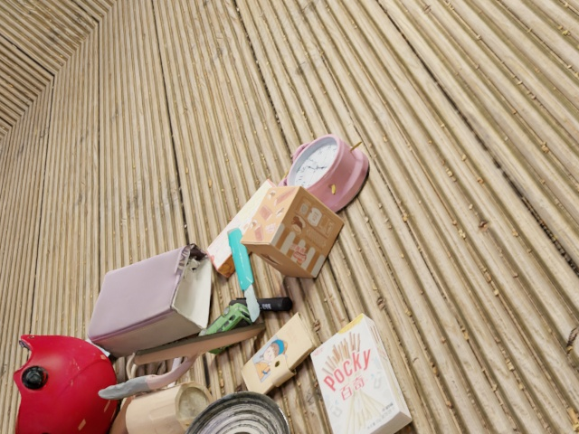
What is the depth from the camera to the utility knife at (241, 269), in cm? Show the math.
Edge pixels: (232, 229), (256, 321)
True span across the view ≈ 14.2 cm
Span in the image = √((256 − 232)² + (321 − 229)²) = 95 px
Focal length ≈ 830 px
Distance from the camera = focal length × true span ÷ span in the image = 830 × 14.2 ÷ 95 = 124.1 cm
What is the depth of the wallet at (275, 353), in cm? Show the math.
Edge pixels: (247, 390), (311, 326)
True span across the view ≈ 11.9 cm
Span in the image = √((311 − 247)² + (390 − 326)²) = 91 px
Distance from the camera = focal length × true span ÷ span in the image = 830 × 11.9 ÷ 91 = 108.5 cm
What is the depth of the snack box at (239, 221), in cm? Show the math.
Edge pixels: (268, 180), (221, 275)
True span across the view ≈ 17.0 cm
Span in the image = √((268 − 221)² + (275 − 180)²) = 106 px
Distance from the camera = focal length × true span ÷ span in the image = 830 × 17.0 ÷ 106 = 133.1 cm
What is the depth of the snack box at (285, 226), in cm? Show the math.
Edge pixels: (256, 209), (329, 253)
True span across the view ≈ 11.9 cm
Span in the image = √((329 − 256)² + (253 − 209)²) = 85 px
Distance from the camera = focal length × true span ÷ span in the image = 830 × 11.9 ÷ 85 = 116.2 cm
